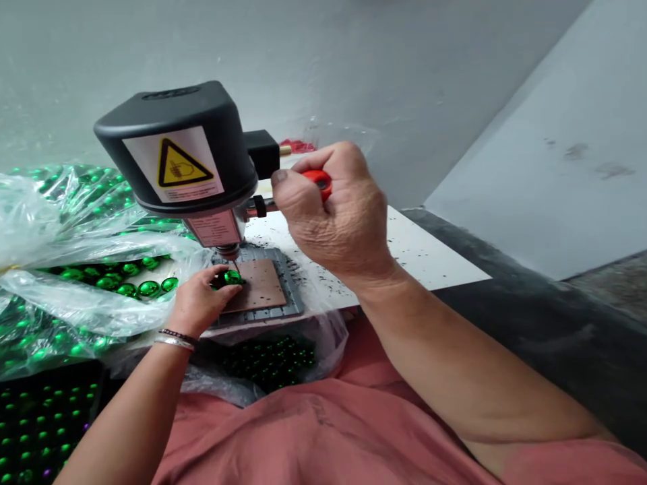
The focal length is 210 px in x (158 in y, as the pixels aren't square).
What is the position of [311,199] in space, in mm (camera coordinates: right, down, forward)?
(-7, -31, 122)

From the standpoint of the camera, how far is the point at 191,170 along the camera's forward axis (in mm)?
95

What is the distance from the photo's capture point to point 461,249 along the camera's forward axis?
151.4 cm

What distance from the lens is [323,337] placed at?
37.3 cm

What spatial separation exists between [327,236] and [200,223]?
0.11 m

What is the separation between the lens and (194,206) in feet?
0.37

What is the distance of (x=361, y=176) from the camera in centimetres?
13.2

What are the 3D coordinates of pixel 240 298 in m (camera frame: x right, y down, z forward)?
(-0.124, 0.117, 0.308)

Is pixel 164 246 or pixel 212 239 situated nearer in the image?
pixel 212 239

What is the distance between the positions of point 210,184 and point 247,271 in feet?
0.90

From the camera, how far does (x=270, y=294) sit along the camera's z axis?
322 mm

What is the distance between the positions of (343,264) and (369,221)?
0.128 ft

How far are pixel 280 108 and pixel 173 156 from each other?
830mm

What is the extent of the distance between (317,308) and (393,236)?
266 millimetres

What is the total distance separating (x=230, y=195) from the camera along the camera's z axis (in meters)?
0.12

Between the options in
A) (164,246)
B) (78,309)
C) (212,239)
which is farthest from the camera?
(164,246)

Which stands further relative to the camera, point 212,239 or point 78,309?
point 78,309

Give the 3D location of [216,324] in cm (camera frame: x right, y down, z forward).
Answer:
(-15.5, 16.7, 28.8)

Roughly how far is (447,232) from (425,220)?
0.16m

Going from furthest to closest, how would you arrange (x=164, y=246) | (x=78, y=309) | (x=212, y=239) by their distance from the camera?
(x=164, y=246) → (x=78, y=309) → (x=212, y=239)

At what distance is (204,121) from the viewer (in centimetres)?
9.0

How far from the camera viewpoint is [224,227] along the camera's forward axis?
0.566 ft
